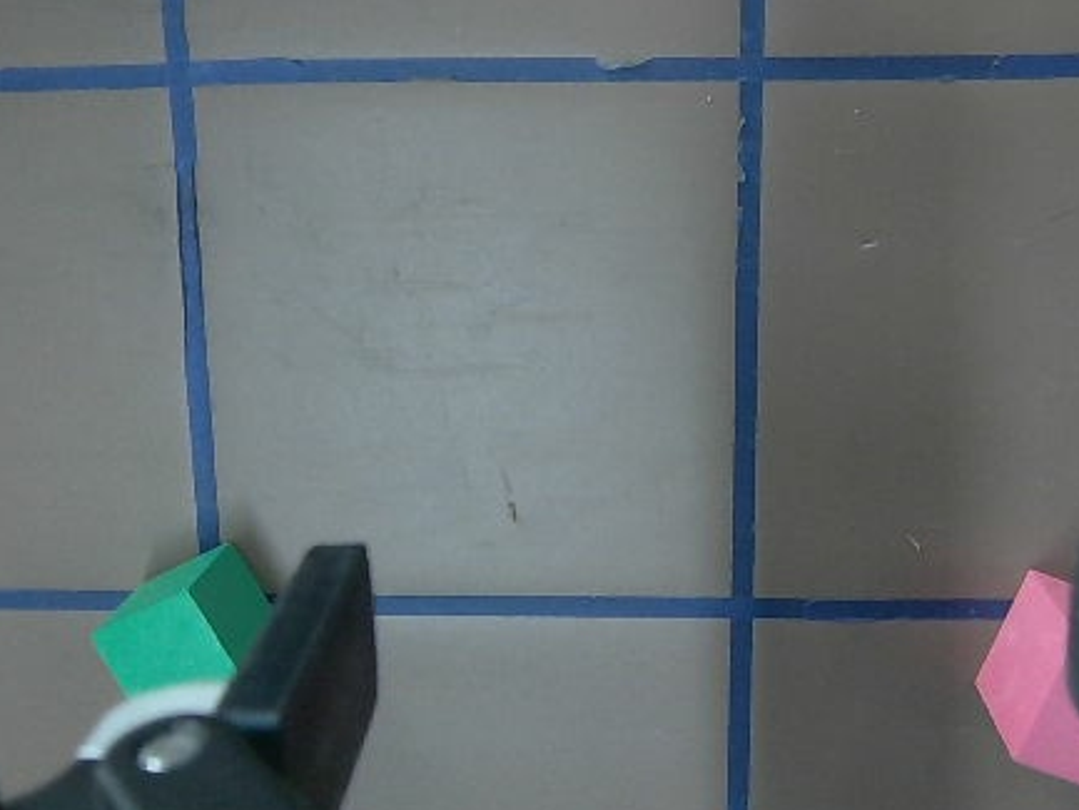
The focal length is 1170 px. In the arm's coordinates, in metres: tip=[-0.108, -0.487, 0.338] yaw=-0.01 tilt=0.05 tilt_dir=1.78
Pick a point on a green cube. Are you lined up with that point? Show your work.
Green cube: at (193, 624)
Going straight down, the gripper lands at: (691, 252)
Error right in the picture ≈ -0.206 m
Error up in the picture ≈ -0.146 m
Picture right, in the arm's axes = (cos(yaw), sin(yaw)) = (cos(-0.01), sin(-0.01)) = (1.000, -0.010)
Picture up, in the arm's axes = (-sin(yaw), cos(yaw)) = (0.010, 1.000)
Move = error right * picture right + error up * picture up = -0.206 * (1.000, -0.010) + (-0.146) * (0.010, 1.000) = (-0.207, -0.144) m
New position = tip + move = (-0.108, -0.487) + (-0.207, -0.144) = (-0.315, -0.631) m
Distance to move = sqrt((-0.207)^2 + (-0.144)^2) = 0.252 m
Lined up (within 0.02 m)? 0.252 >= 0.02, so no
